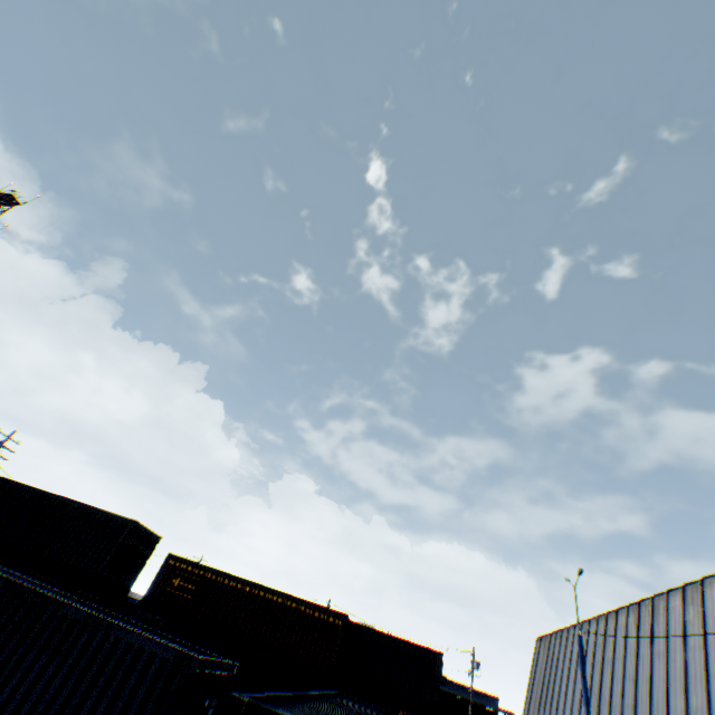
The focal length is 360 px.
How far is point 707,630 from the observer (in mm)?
15477

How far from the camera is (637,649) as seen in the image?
19688mm

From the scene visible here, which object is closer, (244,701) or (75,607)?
(244,701)

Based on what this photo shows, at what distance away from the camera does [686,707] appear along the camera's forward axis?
1511 cm

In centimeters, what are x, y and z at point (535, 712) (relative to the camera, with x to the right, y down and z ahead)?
(1493, 2972, 2995)

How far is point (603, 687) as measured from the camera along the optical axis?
21.6 metres

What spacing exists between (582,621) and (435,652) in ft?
47.8

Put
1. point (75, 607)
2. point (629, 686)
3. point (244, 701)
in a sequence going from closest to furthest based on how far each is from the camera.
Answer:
point (244, 701) → point (75, 607) → point (629, 686)

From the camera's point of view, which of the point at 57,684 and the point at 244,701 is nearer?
the point at 244,701

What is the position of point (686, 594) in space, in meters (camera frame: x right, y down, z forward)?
(16.11, 11.62, 17.50)

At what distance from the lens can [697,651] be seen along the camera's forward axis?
51.2 ft

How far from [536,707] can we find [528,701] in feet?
7.27

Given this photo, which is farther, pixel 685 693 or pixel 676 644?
pixel 676 644

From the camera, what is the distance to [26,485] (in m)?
18.6

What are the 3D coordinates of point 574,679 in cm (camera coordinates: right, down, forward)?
(1539, 2282, 2531)

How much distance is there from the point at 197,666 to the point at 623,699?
24.7m

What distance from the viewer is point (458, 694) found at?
47.8 m

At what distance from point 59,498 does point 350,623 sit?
1775cm

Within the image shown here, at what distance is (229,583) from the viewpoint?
21828 mm

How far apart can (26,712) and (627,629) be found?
92.9 ft

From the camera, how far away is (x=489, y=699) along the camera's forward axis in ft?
167

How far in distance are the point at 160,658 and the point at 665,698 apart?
879 inches

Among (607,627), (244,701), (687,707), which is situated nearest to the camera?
(244,701)
